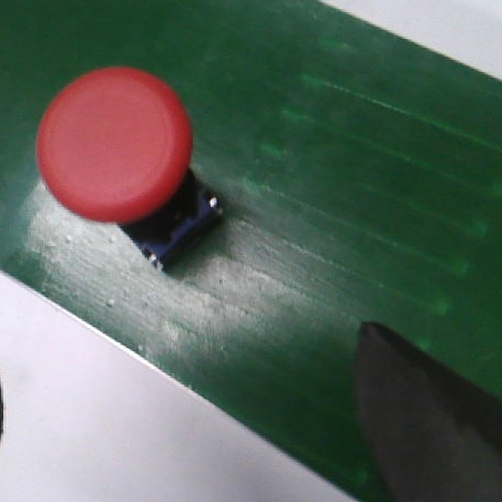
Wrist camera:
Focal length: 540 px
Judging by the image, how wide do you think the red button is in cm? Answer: Close to 3.6 cm.
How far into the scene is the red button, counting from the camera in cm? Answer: About 12.4 cm from the camera.
